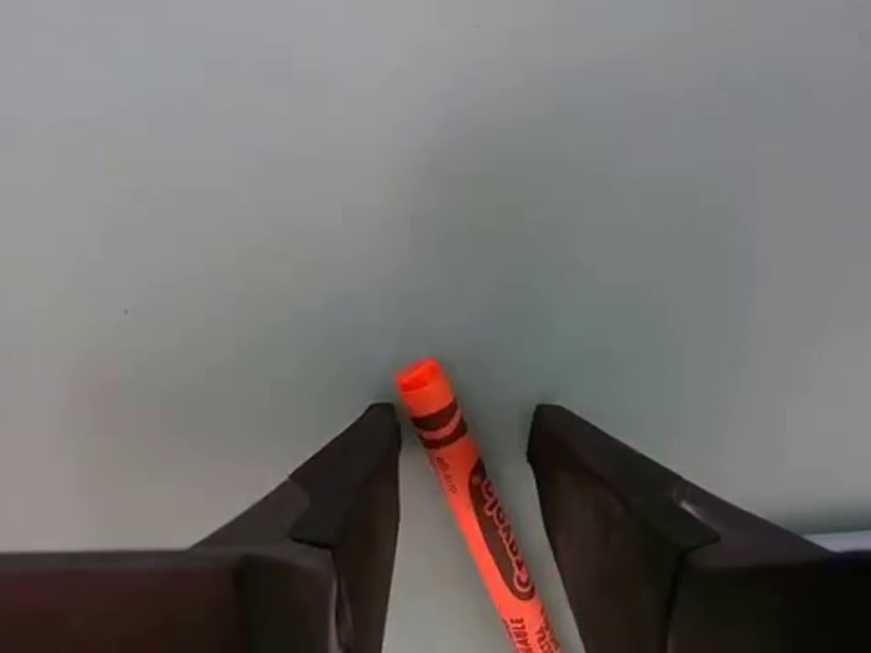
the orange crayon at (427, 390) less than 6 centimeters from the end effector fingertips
yep
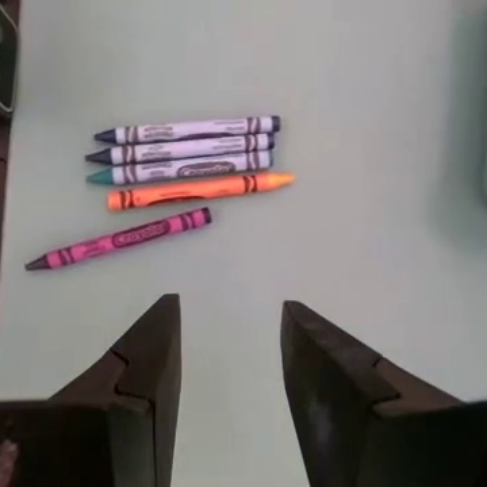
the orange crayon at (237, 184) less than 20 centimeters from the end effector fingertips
yep
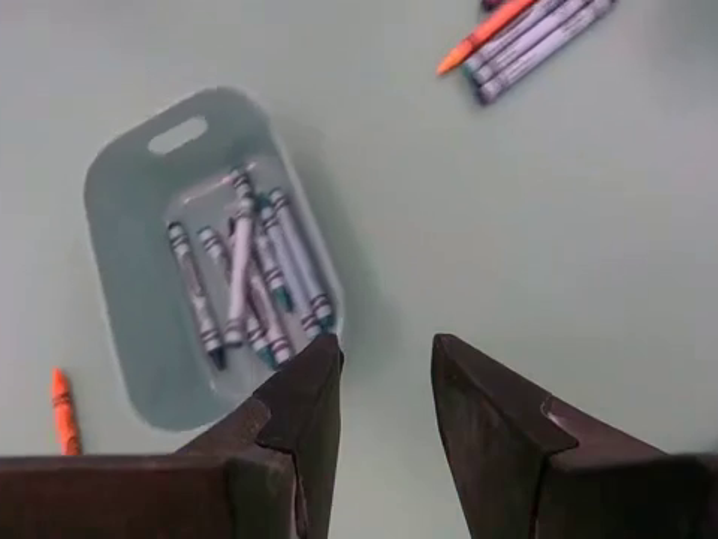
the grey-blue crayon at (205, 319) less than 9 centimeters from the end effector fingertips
nope
